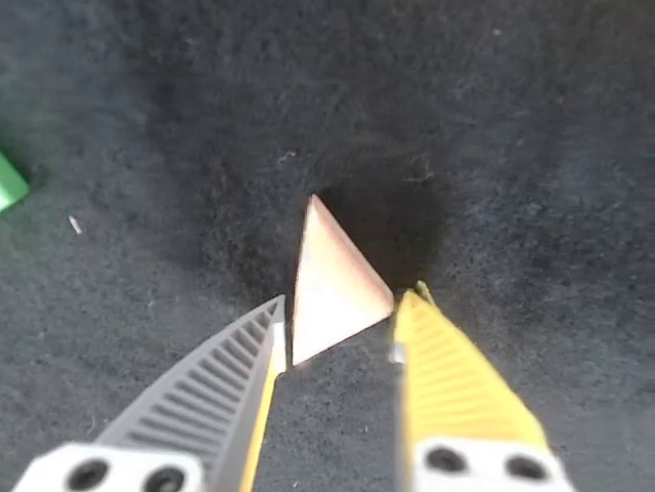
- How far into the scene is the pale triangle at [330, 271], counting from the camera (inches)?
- approximately 4.3 in
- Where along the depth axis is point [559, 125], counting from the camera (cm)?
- approximately 9.8 cm
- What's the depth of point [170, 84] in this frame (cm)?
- approximately 9.7 cm
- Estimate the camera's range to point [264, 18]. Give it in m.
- approximately 0.091 m
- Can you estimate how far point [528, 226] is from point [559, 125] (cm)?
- approximately 2.3 cm
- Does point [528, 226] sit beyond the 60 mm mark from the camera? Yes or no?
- yes
